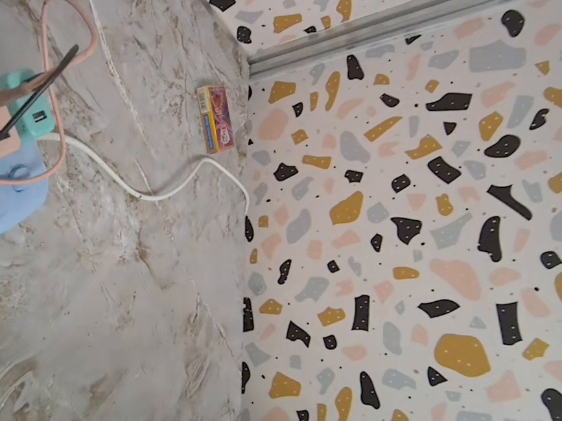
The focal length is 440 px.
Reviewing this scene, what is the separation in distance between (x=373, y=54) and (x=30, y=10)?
59.8 centimetres

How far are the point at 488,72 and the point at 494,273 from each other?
0.282 metres

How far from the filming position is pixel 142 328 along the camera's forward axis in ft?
1.486

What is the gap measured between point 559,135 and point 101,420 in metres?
0.689

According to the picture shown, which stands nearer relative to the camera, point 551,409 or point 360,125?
point 551,409

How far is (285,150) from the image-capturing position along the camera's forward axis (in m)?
0.821

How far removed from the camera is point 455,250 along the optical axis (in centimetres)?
71.6

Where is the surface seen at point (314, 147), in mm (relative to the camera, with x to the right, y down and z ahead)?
(48, -100, 809)

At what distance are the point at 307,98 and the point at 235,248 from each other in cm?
30.3

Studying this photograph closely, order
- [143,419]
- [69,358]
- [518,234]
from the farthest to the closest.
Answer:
[518,234] > [143,419] > [69,358]

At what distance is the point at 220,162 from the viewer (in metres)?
0.662

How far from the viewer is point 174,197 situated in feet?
1.760

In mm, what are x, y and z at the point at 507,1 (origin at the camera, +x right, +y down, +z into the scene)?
(318, -288, 768)

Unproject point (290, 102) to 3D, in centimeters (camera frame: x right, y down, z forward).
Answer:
(0.6, -18.3, 84.0)

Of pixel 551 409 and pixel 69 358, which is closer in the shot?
pixel 69 358

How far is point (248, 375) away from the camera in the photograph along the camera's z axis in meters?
0.745

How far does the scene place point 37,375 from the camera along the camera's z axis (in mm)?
317

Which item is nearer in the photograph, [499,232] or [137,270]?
[137,270]

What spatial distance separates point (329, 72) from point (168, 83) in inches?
14.58

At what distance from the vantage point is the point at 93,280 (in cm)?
38.7

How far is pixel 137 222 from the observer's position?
461 mm

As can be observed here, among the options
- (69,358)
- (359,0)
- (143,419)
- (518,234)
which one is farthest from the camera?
(359,0)

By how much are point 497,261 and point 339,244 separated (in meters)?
0.211
